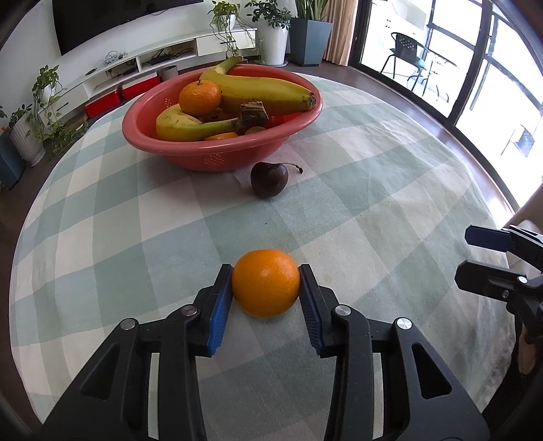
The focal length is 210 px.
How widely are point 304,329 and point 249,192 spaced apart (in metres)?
0.119

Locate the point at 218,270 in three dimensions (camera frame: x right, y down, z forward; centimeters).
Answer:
(-3.3, 3.8, 14.3)

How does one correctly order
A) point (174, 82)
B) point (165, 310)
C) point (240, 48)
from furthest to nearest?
point (240, 48), point (174, 82), point (165, 310)

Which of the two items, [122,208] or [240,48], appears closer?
[122,208]

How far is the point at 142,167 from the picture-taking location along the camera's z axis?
19.9cm

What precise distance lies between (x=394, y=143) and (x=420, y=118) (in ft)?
6.408

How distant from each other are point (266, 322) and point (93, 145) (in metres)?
0.342

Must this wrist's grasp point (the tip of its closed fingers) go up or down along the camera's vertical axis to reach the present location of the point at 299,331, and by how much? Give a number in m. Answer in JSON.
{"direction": "down", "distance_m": 0.040}

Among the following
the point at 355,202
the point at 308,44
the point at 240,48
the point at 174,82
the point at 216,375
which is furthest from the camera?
the point at 308,44

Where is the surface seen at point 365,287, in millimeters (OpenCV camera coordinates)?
(76, 52, 138)

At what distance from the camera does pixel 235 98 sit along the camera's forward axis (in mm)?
166

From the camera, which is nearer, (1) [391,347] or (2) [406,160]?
(1) [391,347]

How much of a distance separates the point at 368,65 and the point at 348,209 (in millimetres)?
2936

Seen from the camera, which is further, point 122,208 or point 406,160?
point 406,160

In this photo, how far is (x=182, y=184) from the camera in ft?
0.609

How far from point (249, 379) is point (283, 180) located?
0.149 m

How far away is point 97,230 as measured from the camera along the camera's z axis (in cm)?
15.5

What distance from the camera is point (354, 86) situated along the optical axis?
1.575 meters

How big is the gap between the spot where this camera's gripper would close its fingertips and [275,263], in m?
0.028

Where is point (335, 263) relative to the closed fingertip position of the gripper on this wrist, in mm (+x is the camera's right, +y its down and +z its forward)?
(54, 0, 18)

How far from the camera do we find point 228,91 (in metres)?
0.167

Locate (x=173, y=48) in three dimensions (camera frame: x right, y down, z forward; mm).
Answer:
(-817, -1525, 1290)

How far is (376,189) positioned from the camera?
19.0 cm

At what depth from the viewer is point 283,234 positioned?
161 millimetres

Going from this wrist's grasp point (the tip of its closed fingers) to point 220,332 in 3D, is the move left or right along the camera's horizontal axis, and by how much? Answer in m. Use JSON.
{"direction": "left", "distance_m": 0.018}

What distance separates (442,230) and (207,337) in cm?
23.7

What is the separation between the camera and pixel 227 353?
112mm
